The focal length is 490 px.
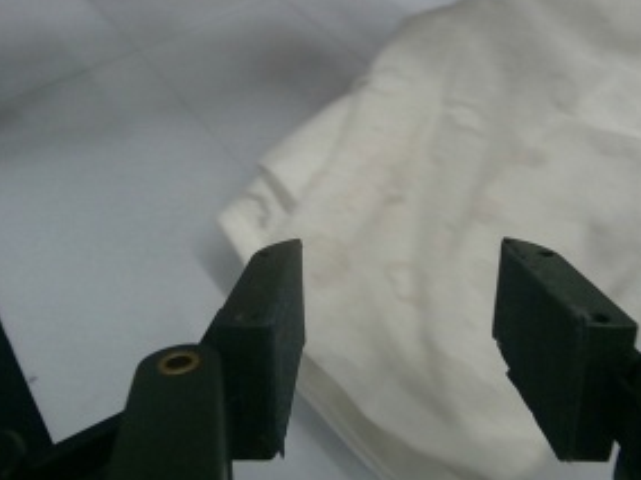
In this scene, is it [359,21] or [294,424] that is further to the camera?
[359,21]

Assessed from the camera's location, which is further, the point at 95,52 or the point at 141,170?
the point at 95,52

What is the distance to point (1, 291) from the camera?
192 mm

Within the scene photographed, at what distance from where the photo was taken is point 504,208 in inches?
7.45

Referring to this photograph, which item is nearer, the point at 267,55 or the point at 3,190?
the point at 3,190

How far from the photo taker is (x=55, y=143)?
235mm

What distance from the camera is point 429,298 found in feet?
0.580

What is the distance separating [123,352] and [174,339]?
0.71 inches

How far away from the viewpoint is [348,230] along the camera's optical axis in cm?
18.6

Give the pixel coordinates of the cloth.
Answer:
(508, 172)

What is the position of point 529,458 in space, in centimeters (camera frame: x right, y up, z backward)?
(6.5, -6.8, -14.6)

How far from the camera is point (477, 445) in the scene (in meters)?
0.149

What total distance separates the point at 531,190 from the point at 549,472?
10.4 centimetres

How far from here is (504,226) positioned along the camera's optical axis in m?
0.187

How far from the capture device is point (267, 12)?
28.9cm

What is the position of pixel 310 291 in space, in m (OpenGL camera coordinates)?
(-0.003, -0.019, -0.178)

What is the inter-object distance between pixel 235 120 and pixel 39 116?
95 millimetres

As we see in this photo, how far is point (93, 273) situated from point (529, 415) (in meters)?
0.166
